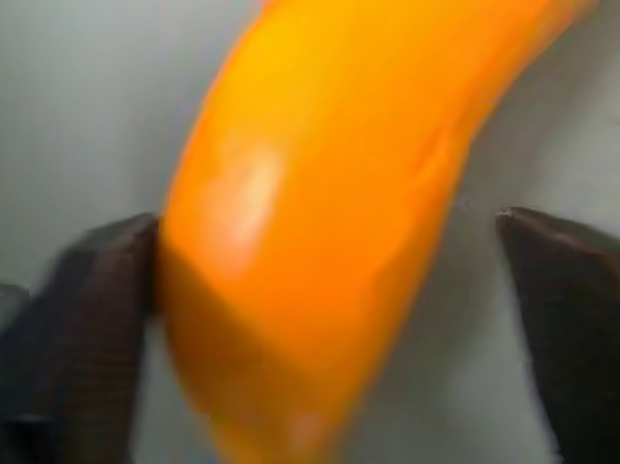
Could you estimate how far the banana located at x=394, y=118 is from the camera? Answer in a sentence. From the viewpoint of this photo, the banana located at x=394, y=118 is 0.078 meters away.
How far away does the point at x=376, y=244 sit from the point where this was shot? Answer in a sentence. The estimated depth of the point at x=376, y=244 from the camera is 0.080 meters.
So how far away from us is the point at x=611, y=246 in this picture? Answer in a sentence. The distance between the lens and the point at x=611, y=246 is 0.080 meters.
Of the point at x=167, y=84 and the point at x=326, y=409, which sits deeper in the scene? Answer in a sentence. Between the point at x=326, y=409 and the point at x=167, y=84, the one that lies farther from the camera is the point at x=167, y=84.
